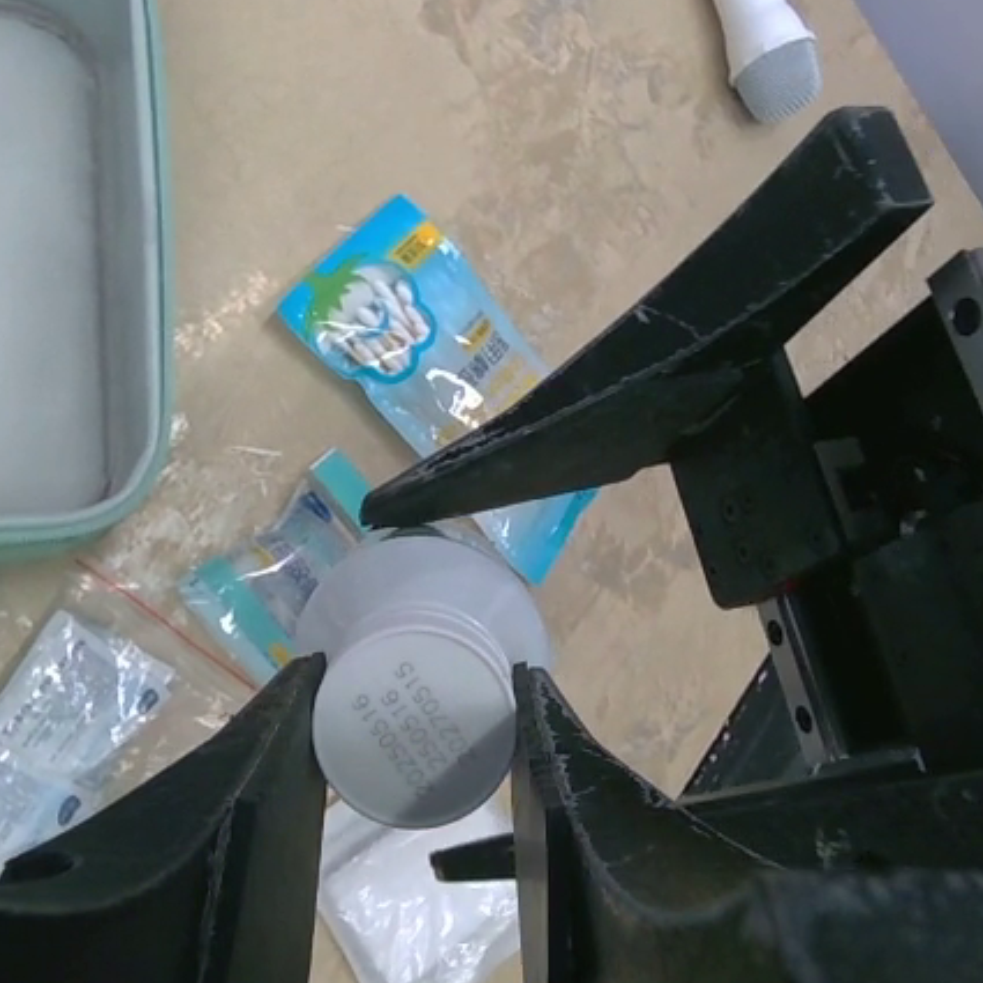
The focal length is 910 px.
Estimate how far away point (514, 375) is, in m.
0.439
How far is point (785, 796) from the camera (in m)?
0.147
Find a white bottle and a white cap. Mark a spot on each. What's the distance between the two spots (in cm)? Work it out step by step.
White bottle: pixel (419, 621), depth ≈ 12.7 cm
White cap: pixel (415, 704), depth ≈ 12.3 cm
Offset across the image ≈ 1.1 cm
Depth offset = 12.7 − 12.3 = 0.4 cm
Total distance = √(offset across the image² + depth offset²) = √(1.1² + 0.4²) = 1.2 cm
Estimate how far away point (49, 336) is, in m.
0.346
